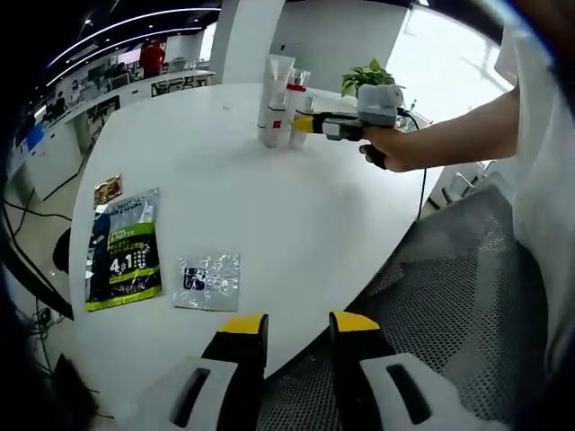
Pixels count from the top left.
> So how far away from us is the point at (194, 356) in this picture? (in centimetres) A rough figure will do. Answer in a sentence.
It's about 12 centimeters away.
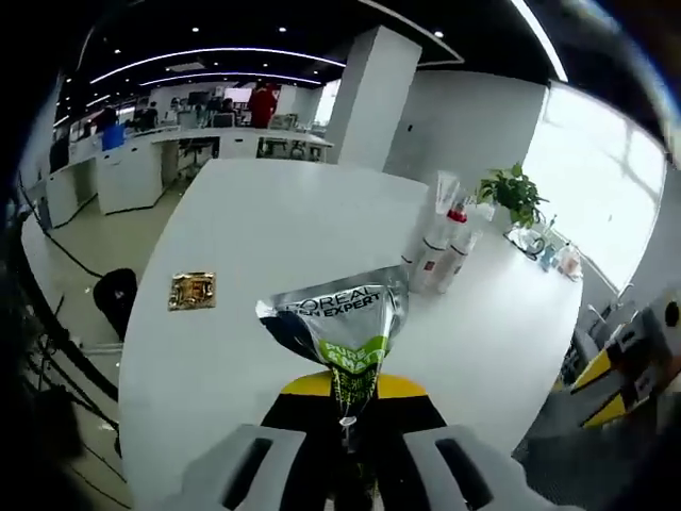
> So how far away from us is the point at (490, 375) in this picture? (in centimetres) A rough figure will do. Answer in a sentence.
It's about 24 centimeters away.
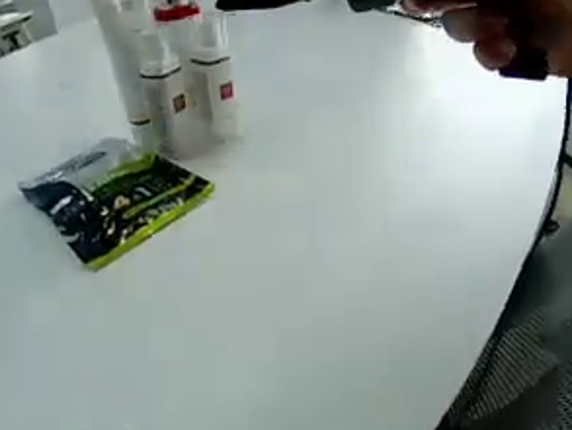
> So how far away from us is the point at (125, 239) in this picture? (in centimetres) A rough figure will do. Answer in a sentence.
It's about 27 centimeters away.
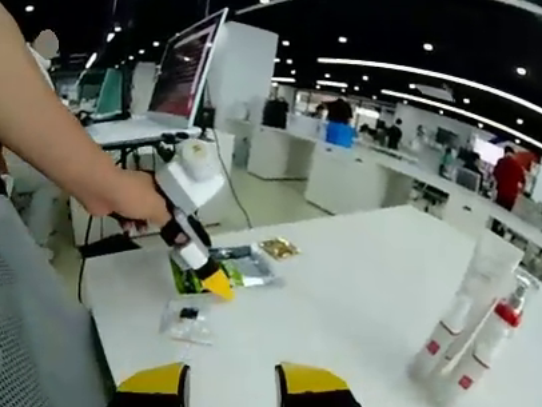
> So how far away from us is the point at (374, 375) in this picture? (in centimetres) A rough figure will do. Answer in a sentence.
It's about 26 centimeters away.
